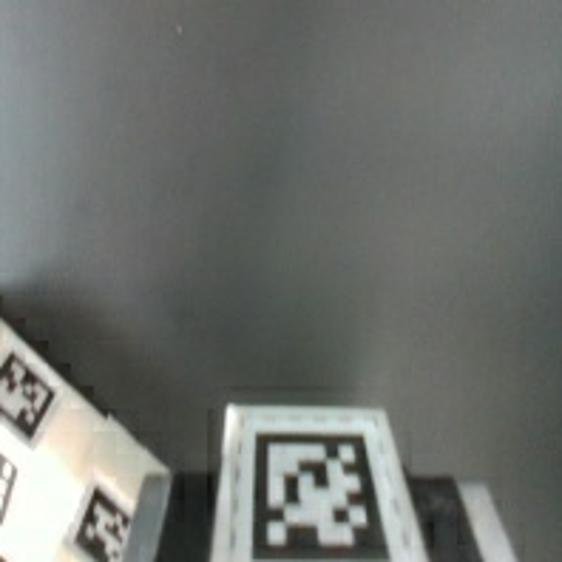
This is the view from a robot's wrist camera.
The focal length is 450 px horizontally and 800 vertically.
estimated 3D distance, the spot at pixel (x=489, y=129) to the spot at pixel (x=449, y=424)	2.9 inches.
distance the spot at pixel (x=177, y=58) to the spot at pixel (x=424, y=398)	5.2 inches.
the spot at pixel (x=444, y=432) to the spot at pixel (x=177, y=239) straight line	4.9 inches.
